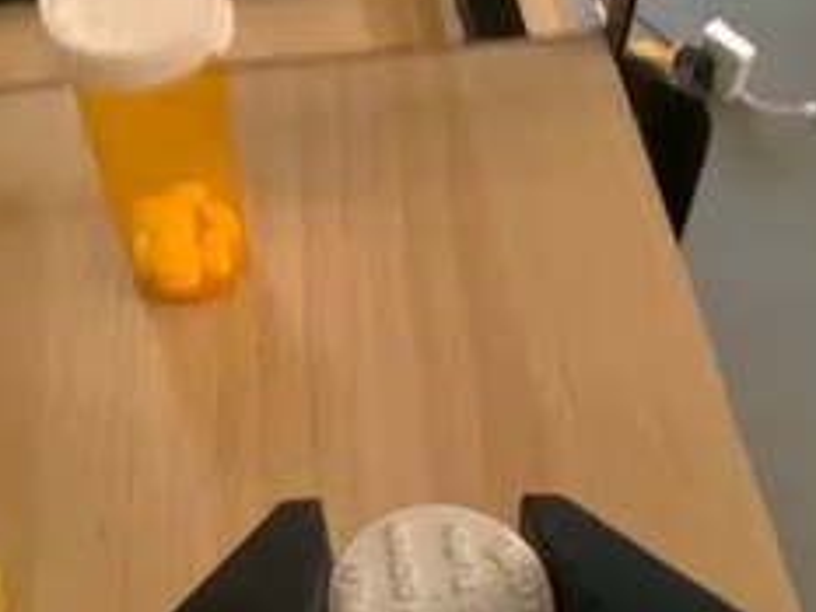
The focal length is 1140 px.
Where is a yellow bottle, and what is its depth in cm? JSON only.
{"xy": [134, 1], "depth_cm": 15.9}
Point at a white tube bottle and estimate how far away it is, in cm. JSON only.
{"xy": [436, 610], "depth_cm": 8.7}
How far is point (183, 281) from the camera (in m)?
0.200
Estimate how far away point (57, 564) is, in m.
0.179
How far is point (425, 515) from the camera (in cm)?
9.4
